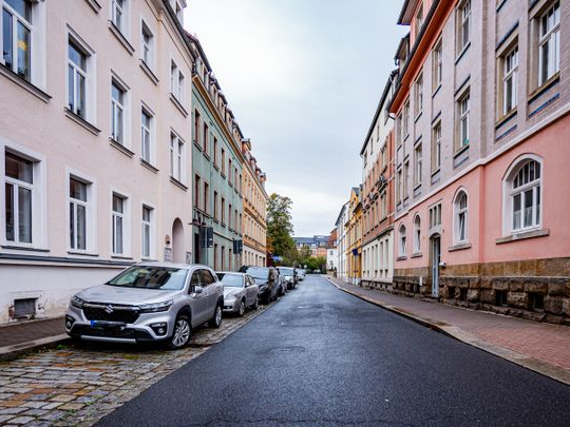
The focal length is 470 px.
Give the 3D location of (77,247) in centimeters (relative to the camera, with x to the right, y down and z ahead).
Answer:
(-534, 87, 1229)

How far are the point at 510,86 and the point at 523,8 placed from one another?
2198 millimetres

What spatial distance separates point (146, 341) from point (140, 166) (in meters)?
10.2

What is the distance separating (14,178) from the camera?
9.74 meters

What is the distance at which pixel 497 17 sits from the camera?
46.1ft

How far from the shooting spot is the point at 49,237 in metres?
10.7

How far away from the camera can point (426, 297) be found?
65.8 feet

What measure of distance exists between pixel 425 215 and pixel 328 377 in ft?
55.7

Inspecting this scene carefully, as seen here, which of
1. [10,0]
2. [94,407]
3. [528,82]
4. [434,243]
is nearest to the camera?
[94,407]

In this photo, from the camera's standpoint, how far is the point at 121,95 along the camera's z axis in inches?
612

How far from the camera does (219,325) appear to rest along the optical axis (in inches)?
437

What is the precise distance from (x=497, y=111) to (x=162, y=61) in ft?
41.1

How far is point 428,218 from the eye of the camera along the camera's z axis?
835 inches

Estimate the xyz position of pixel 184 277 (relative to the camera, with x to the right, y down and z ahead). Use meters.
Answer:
(-1.95, 1.25, 9.20)

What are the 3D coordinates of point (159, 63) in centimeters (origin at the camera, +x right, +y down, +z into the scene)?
(-491, -589, 1869)

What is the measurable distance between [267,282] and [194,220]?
5.21m

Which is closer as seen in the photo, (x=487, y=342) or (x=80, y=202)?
(x=487, y=342)

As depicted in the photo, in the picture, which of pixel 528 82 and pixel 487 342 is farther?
pixel 528 82

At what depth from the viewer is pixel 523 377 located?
5.63m

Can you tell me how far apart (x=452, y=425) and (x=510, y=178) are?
1051cm

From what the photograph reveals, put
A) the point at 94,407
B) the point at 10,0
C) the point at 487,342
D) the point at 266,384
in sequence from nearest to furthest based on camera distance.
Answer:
1. the point at 94,407
2. the point at 266,384
3. the point at 487,342
4. the point at 10,0

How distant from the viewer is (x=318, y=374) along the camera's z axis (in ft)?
19.5
